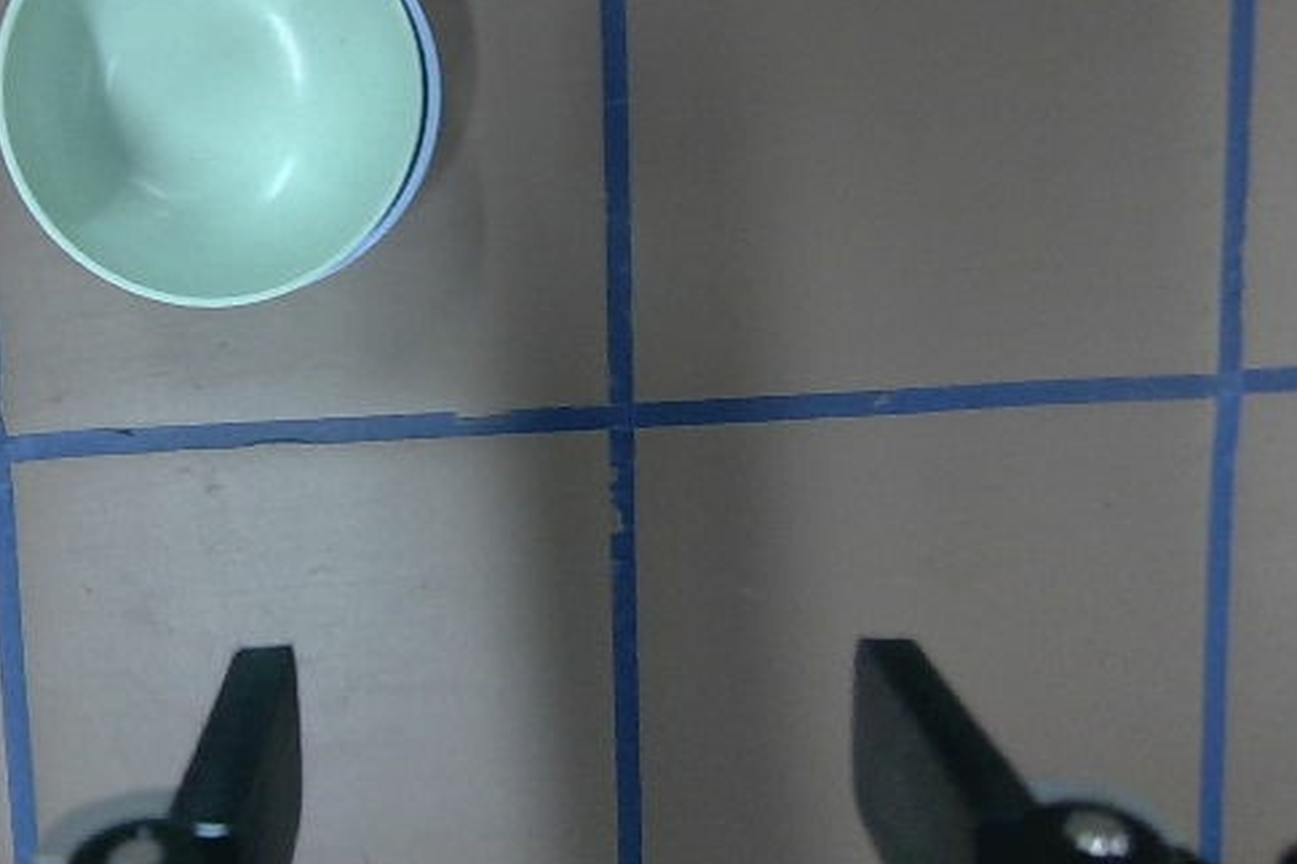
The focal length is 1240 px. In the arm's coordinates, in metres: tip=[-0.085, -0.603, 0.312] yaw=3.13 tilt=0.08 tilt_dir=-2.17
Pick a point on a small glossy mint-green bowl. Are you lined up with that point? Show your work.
Small glossy mint-green bowl: at (209, 73)
Where the gripper would land: (480, 358)
Offset right in the picture ≈ -0.097 m
Offset up in the picture ≈ 0.109 m
Picture right, in the arm's axes = (cos(yaw), sin(yaw)) = (cos(3.13), sin(3.13)) = (-1.000, 0.012)
Picture up, in the arm's axes = (-sin(yaw), cos(yaw)) = (-0.012, -1.000)
Move = offset right × picture right + offset up × picture up = -0.097 × (-1.000, 0.012) + 0.109 × (-0.012, -1.000) = (0.096, -0.110) m
Goal = tip + move = (-0.085, -0.603) + (0.096, -0.110) = (0.011, -0.713) m
Length of the move = √(0.096² + (-0.110)²) = 0.146 m
Lined up (within 0.02 m)? 0.146 ≥ 0.02, so no
